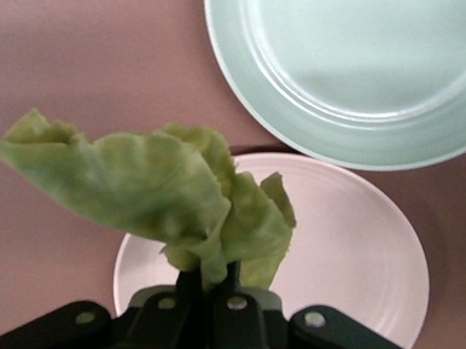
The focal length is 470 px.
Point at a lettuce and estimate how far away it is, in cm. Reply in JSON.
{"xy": [168, 185], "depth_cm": 12.9}
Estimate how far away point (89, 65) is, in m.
0.283
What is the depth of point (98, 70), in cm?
28.4
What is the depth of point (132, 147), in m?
0.128
